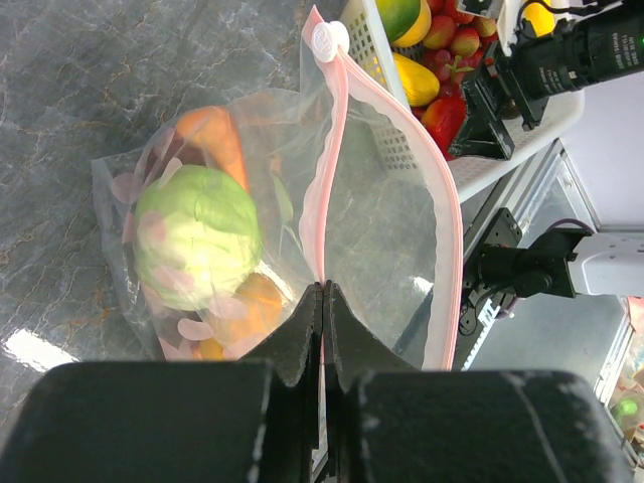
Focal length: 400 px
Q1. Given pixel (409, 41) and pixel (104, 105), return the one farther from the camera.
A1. pixel (409, 41)

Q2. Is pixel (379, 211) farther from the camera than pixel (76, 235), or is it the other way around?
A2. pixel (379, 211)

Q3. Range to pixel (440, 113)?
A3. 46.9 cm

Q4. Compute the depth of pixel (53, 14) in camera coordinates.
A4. 31.4 cm

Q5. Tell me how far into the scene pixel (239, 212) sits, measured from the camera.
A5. 26.0 cm

